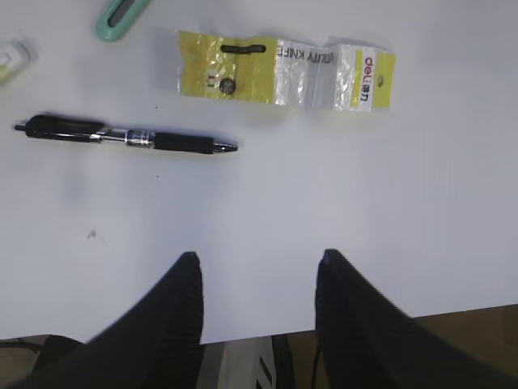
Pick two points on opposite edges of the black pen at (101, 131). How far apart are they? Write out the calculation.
Physical size ≈ 14.8 cm
Opposite edges: (16, 123), (236, 144)
Apparent size = √((236 - 16)² + (144 - 123)²) = 221 px
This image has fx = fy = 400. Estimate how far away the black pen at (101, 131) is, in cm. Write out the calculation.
Distance from the camera = focal length × physical size / apparent size = 400 × 14.8 / 221 = 26.8 cm
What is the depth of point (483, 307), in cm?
28.3
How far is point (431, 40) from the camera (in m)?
0.250
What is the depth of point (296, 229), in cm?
27.7
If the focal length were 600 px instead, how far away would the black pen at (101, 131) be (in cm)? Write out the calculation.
Distance from the camera = focal length × physical size / apparent size = 600 × 14.8 / 221 = 40.2 cm
